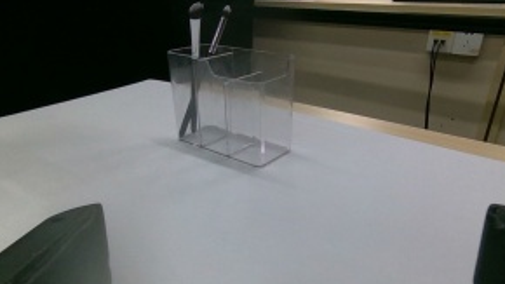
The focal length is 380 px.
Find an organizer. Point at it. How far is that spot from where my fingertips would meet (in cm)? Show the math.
Where the fingertips would meet: at (287, 213), depth ≈ 11.2 cm
Organizer: at (234, 84), depth ≈ 35.2 cm
Ahead = object depth − fingertip depth = 35.2 − 11.2 = 24.0 cm
Right of the fingertips ≈ -3.0 cm
Down from the fingertips ≈ -10.6 cm
Total distance = √(ahead² + right² + down²) = √(24.0² + (-3.0)² + (-10.6)²) = 26.4 cm
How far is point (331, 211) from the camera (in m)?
0.310
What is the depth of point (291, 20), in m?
1.451
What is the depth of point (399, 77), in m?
1.431
